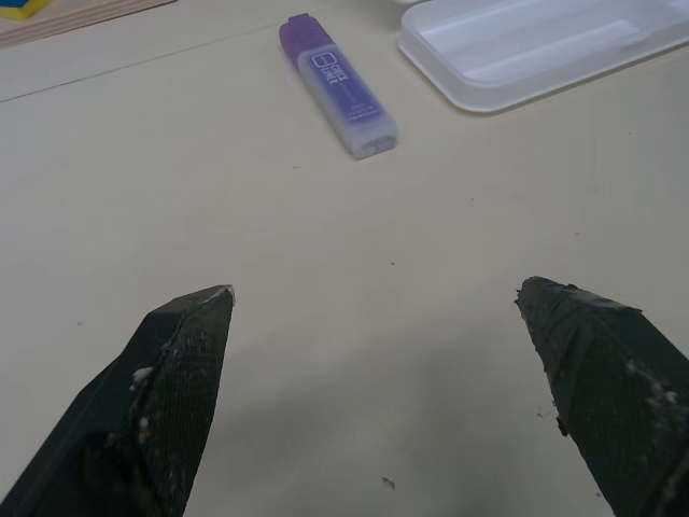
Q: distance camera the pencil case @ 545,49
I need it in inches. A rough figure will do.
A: 10
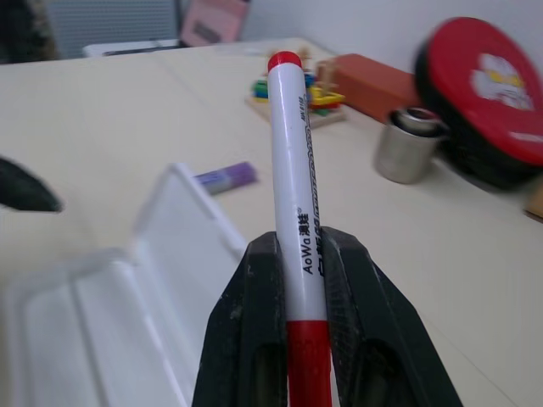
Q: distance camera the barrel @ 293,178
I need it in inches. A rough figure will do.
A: 4
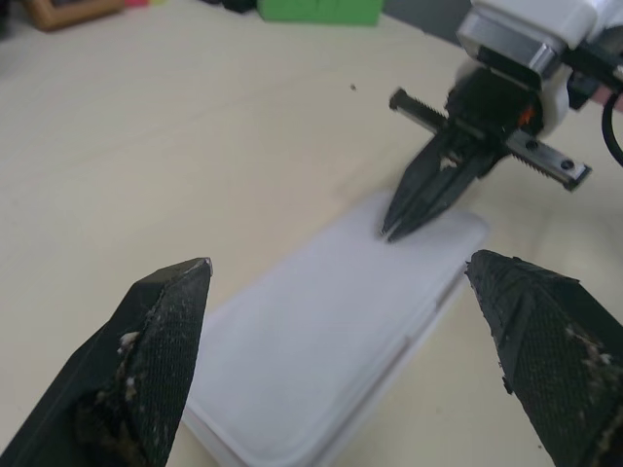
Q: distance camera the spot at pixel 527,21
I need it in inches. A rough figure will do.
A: 6
